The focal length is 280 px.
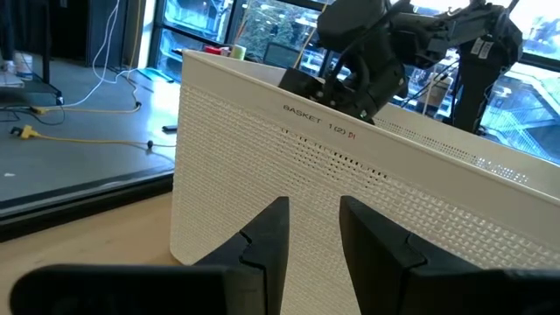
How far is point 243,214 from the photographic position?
243 millimetres

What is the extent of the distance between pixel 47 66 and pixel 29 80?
338mm

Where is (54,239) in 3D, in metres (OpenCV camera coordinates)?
(-0.231, 0.080, 0.284)

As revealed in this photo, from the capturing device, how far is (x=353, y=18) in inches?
11.36

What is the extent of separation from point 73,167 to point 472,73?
2.122 meters

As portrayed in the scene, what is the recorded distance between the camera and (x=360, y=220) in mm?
82

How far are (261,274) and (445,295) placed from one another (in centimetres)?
3.2

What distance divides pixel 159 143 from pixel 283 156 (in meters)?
2.510

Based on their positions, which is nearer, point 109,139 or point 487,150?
point 487,150

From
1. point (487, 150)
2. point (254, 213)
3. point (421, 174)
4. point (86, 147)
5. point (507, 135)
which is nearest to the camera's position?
point (421, 174)

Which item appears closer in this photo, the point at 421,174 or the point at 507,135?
the point at 421,174

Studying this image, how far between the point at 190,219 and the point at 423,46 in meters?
0.307

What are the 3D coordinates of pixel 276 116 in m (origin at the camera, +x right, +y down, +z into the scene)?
(-0.004, -0.031, 0.202)

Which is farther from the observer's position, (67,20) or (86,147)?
(67,20)

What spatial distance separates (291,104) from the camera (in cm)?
19.4

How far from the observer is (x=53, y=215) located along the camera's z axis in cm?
29.7

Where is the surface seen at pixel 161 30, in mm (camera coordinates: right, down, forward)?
(-1828, -1965, 4243)

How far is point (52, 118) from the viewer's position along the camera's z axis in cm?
224.1

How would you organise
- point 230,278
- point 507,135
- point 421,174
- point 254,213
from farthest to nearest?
point 507,135 > point 254,213 > point 421,174 > point 230,278

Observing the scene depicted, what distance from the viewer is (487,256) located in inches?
6.32

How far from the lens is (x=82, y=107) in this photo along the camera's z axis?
2609mm

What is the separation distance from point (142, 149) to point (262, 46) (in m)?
2.210

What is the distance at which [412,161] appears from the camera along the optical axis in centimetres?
16.7
